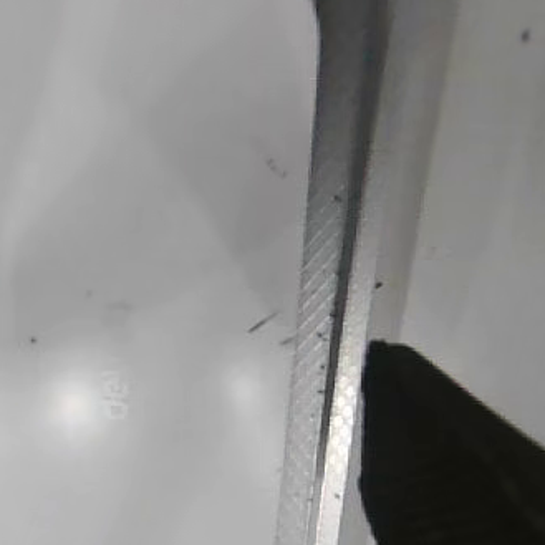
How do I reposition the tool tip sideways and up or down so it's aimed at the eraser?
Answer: left by 0.2 inches, up by 0.2 inches
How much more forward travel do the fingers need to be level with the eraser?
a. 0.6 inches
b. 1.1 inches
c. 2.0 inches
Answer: a. 0.6 inches
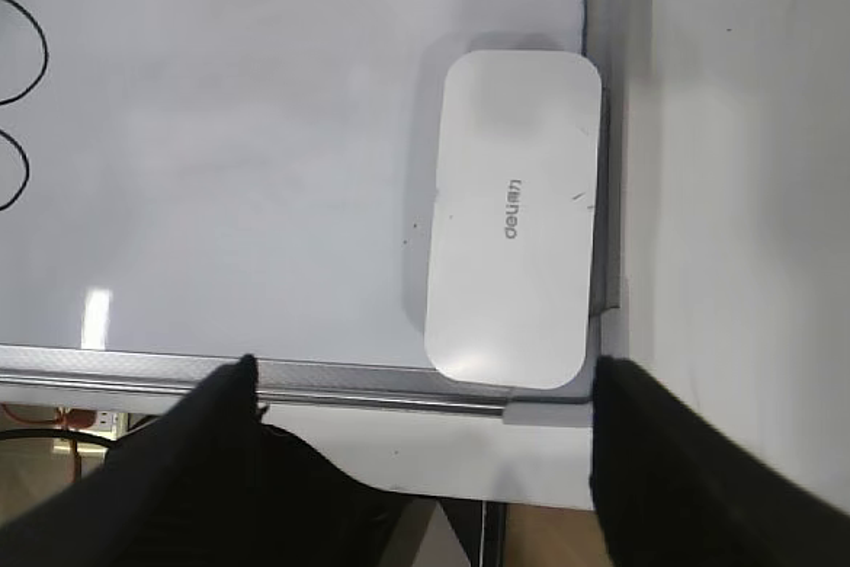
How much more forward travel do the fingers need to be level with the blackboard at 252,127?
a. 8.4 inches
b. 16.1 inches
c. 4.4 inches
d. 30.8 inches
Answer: a. 8.4 inches
